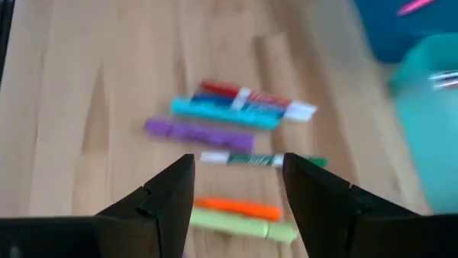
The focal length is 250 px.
What's the z-distance of the purple marker at column 198, row 133 from the camera?
Answer:
26.9 centimeters
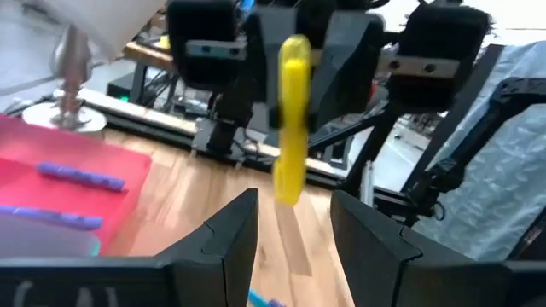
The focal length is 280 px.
What's the z-distance of the yellow marker at column 291, row 119 from the camera?
Answer:
11.5 centimeters
